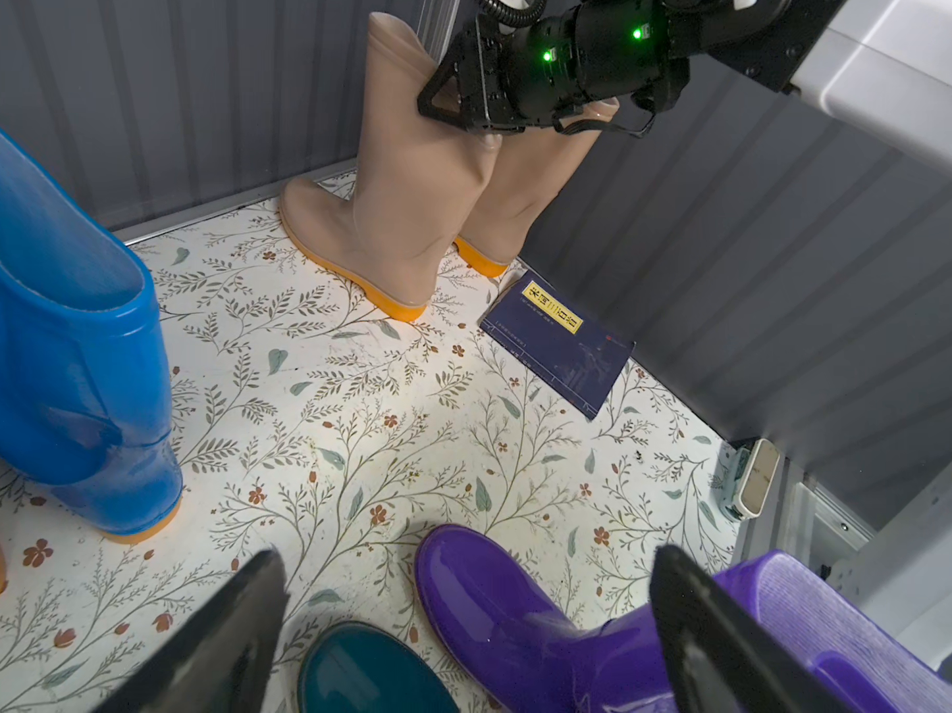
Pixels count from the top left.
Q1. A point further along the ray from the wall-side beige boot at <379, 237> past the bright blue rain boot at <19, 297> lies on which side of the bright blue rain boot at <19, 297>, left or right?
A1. left

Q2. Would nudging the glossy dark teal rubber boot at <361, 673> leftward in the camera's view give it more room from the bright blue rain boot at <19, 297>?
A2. no

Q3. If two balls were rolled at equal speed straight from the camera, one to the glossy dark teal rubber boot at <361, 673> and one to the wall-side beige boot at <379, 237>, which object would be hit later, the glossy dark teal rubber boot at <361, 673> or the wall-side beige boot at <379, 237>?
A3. the wall-side beige boot

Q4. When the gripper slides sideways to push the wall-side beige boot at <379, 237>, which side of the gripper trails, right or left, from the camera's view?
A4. right

